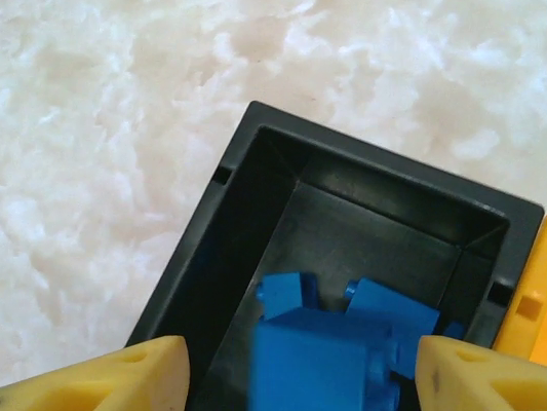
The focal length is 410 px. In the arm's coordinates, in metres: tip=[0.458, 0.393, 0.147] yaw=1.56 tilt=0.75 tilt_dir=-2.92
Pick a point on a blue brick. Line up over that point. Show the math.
Blue brick: at (317, 384)
Going straight down, the gripper lands at: (327, 344)
Gap right in the picture ~ -0.004 m
Gap up in the picture ~ -0.012 m
Picture right, in the arm's axes = (cos(yaw), sin(yaw)) = (cos(1.56), sin(1.56)) = (0.011, 1.000)
Picture up, in the arm's axes = (-sin(yaw), cos(yaw)) = (-1.000, 0.011)
Move = gap right * picture right + gap up * picture up = -0.004 * (0.011, 1.000) + (-0.012) * (-1.000, 0.011) = (0.012, -0.004) m
New position = tip + move = (0.458, 0.393) + (0.012, -0.004) = (0.470, 0.389) m
Length of the move = sqrt(0.012**2 + (-0.004)**2) = 0.013 m
Lined up before moving (within 0.02 m)? 0.013 < 0.02, so yes
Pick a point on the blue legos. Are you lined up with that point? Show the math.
Blue legos: at (392, 312)
Going straight down, the gripper lands at: (327, 344)
Gap right in the picture ~ 0.022 m
Gap up in the picture ~ 0.010 m
Picture right, in the arm's axes = (cos(yaw), sin(yaw)) = (cos(1.56), sin(1.56)) = (0.011, 1.000)
Picture up, in the arm's axes = (-sin(yaw), cos(yaw)) = (-1.000, 0.011)
Move = gap right * picture right + gap up * picture up = 0.022 * (0.011, 1.000) + 0.010 * (-1.000, 0.011) = (-0.010, 0.022) m
New position = tip + move = (0.458, 0.393) + (-0.010, 0.022) = (0.448, 0.415) m
Length of the move = sqrt((-0.010)**2 + 0.022**2) = 0.024 m
Lined up (within 0.02 m)? 0.024 >= 0.02, so no
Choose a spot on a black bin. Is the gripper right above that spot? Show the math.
Black bin: at (212, 225)
Going straight down, the gripper lands at: (327, 344)
Gap right in the picture ~ -0.047 m
Gap up in the picture ~ 0.044 m
Picture right, in the arm's axes = (cos(yaw), sin(yaw)) = (cos(1.56), sin(1.56)) = (0.011, 1.000)
Picture up, in the arm's axes = (-sin(yaw), cos(yaw)) = (-1.000, 0.011)
Move = gap right * picture right + gap up * picture up = -0.047 * (0.011, 1.000) + 0.044 * (-1.000, 0.011) = (-0.045, -0.047) m
New position = tip + move = (0.458, 0.393) + (-0.045, -0.047) = (0.413, 0.346) m
Length of the move = sqrt((-0.045)**2 + (-0.047)**2) = 0.065 m
Lined up (within 0.02 m)? 0.065 >= 0.02, so no
